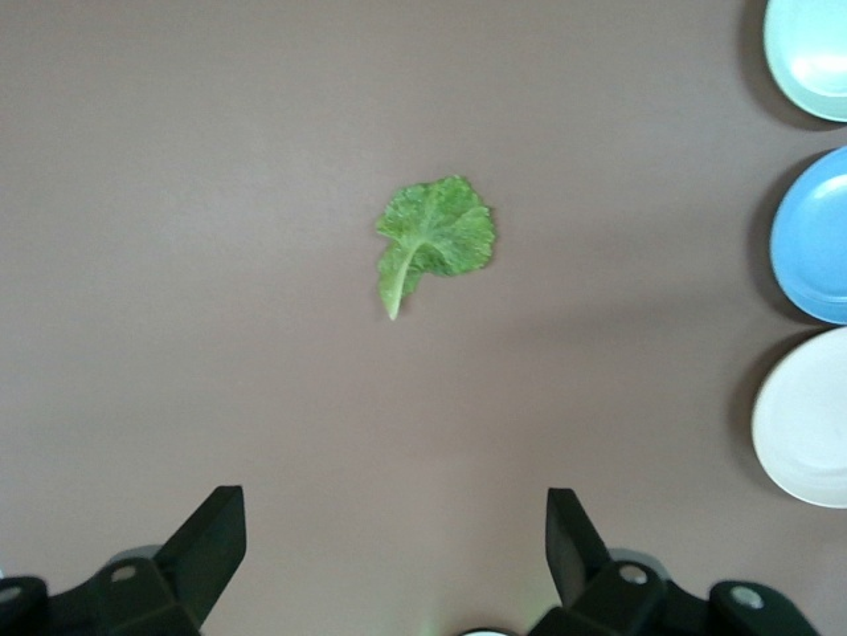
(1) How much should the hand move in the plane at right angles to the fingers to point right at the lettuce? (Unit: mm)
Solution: right by 20, then up by 137
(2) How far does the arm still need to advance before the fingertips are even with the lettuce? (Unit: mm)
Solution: 425
